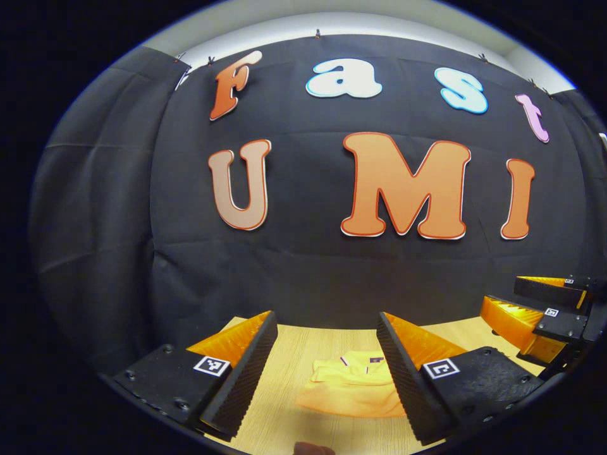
### Estimate the distance between the camera and the point at (351,246). (in inches) Answer in a sentence.
Seen from the camera, the point at (351,246) lies at a depth of 14.8 inches.

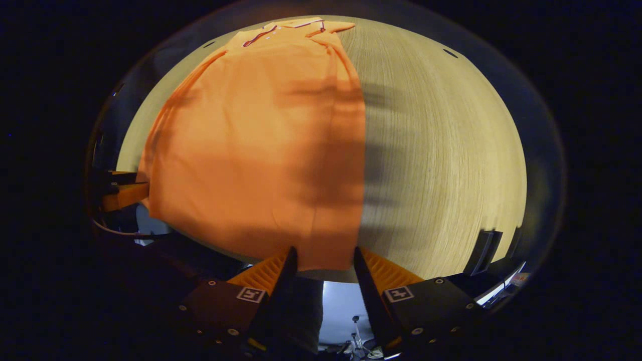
### Estimate the distance between the camera and the point at (214,91). (in inches) Answer in a sentence.
Seen from the camera, the point at (214,91) lies at a depth of 6.2 inches.

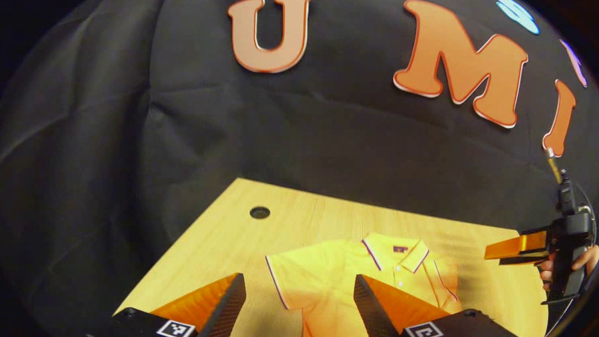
### Estimate the distance between the camera and the point at (396,110). (in inches) Answer in a sentence.
Seen from the camera, the point at (396,110) lies at a depth of 17.7 inches.

